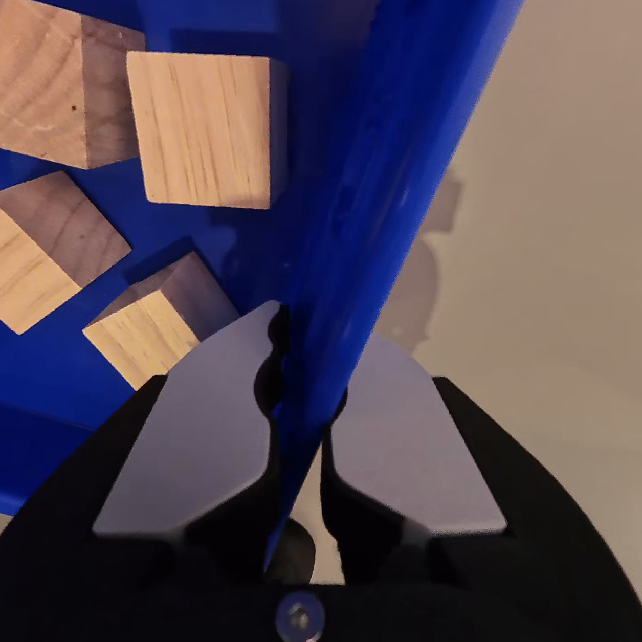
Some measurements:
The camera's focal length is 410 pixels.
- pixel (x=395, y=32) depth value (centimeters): 10
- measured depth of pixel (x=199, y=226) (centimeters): 17
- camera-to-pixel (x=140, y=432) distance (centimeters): 8
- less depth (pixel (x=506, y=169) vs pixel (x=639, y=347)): pixel (x=506, y=169)
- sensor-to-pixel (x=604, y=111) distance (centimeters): 14
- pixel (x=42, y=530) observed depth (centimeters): 6
